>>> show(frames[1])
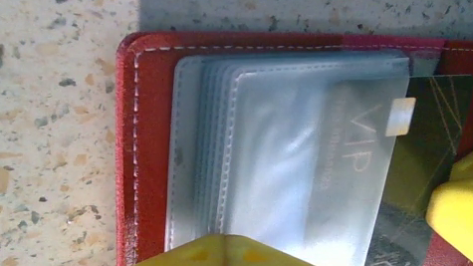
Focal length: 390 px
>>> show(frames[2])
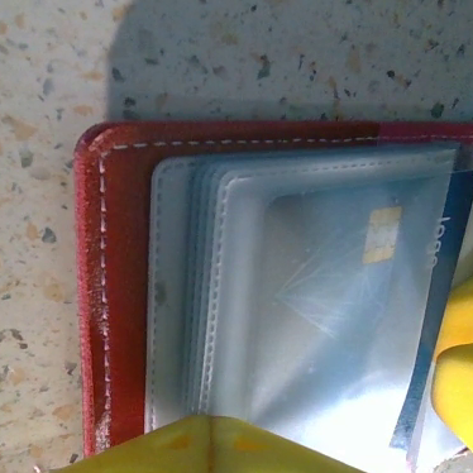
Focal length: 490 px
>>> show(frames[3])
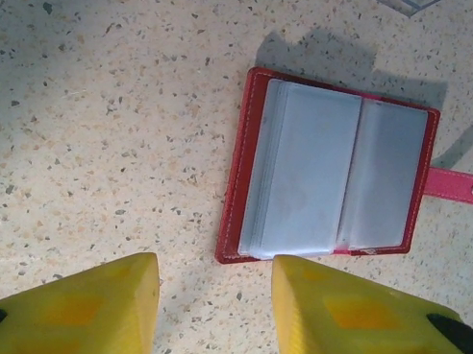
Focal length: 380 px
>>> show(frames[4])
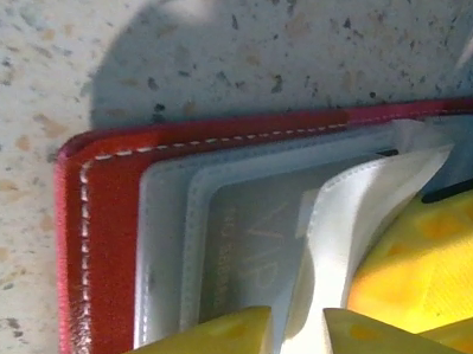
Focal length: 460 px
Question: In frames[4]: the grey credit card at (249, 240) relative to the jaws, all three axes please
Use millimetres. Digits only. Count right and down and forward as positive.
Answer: (-9, -20, +4)

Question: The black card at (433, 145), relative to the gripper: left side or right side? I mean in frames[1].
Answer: right

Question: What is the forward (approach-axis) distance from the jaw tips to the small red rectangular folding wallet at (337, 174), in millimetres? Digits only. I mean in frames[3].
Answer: 114

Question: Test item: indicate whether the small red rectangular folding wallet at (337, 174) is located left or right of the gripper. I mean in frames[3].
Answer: right

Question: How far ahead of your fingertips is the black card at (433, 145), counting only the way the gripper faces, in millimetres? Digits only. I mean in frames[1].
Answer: 33

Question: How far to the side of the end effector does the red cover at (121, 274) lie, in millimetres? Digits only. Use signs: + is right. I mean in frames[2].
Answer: -14

